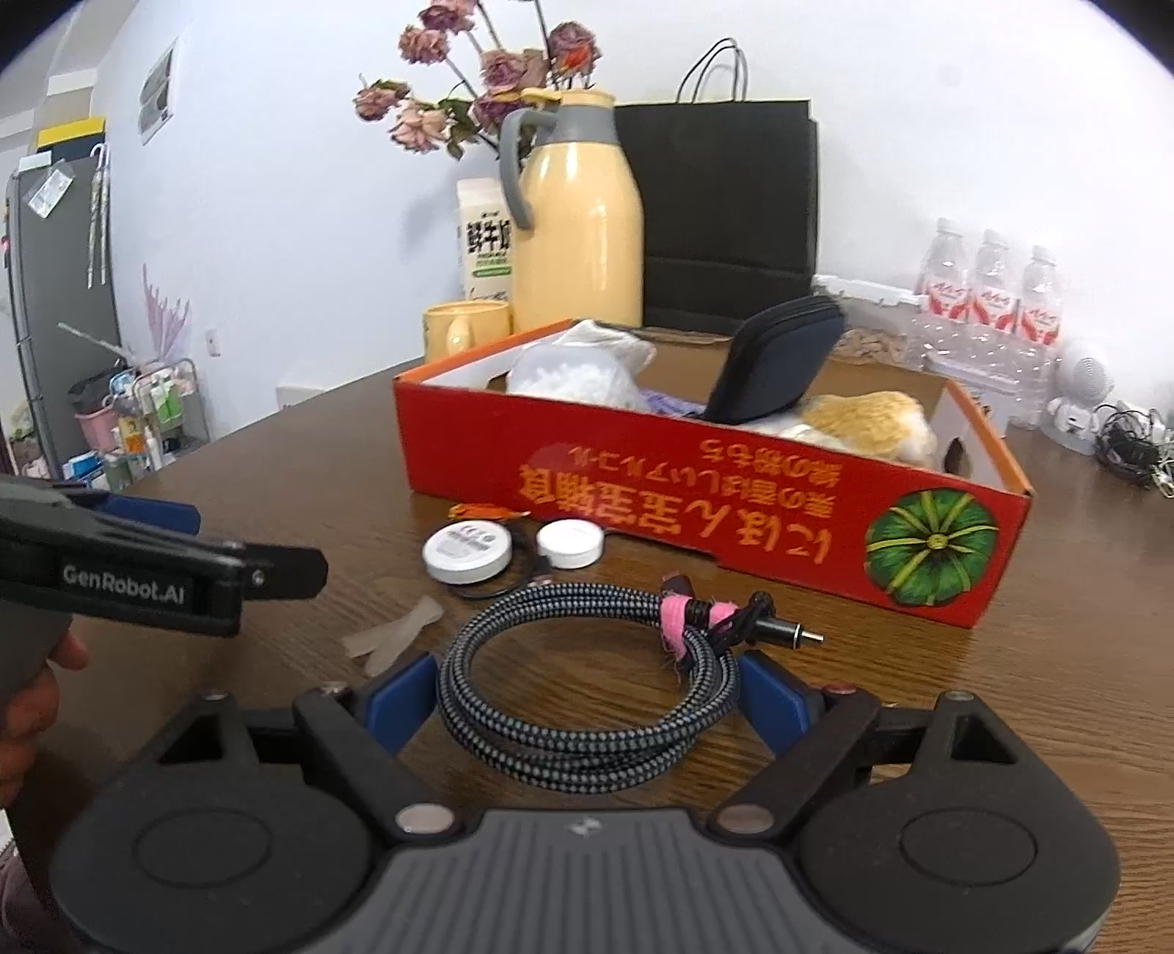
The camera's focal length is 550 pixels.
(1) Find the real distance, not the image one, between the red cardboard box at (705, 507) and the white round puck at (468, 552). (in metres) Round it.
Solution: 0.11m
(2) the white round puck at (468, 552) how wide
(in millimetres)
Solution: 42mm
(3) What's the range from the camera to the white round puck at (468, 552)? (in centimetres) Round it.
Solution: 24cm
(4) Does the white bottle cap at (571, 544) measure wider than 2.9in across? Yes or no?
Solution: no
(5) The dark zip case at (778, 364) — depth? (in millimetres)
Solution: 250mm
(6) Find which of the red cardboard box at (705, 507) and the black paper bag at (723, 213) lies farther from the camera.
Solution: the black paper bag
